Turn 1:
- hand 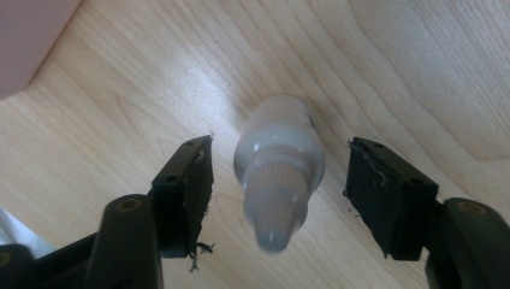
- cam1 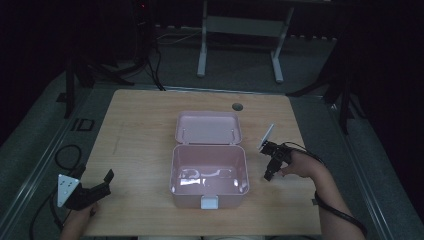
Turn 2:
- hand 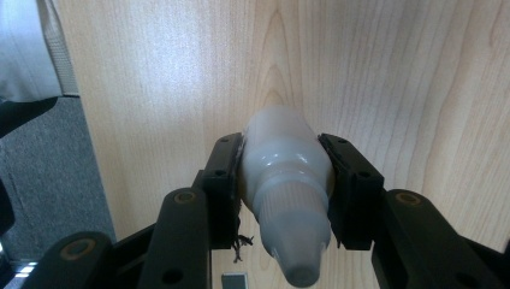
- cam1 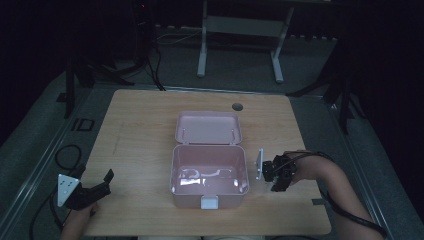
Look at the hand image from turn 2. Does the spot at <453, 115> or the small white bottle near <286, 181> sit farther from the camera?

spot at <453, 115>

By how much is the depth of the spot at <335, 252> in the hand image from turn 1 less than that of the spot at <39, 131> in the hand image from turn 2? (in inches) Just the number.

25.5

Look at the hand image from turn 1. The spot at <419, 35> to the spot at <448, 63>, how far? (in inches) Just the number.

0.7

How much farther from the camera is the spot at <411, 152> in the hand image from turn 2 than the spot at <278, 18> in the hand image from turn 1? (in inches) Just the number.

2.7

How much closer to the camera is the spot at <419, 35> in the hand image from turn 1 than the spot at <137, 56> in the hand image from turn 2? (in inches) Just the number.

1.8

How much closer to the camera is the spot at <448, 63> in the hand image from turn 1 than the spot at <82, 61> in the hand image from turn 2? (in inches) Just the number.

1.8

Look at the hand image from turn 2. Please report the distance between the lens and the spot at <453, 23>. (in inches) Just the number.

5.9

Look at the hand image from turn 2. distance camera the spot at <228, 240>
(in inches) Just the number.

3.1

